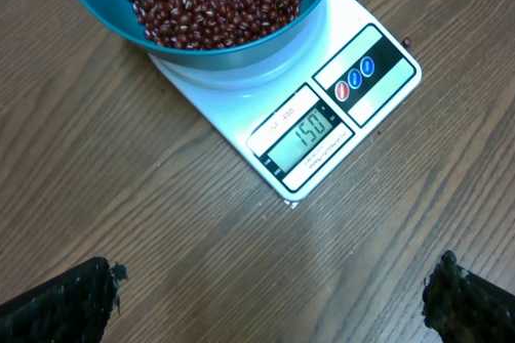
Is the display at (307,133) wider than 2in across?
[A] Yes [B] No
[B]
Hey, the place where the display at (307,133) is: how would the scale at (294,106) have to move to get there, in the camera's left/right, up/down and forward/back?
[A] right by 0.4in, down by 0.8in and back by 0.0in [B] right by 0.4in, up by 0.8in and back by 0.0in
[A]
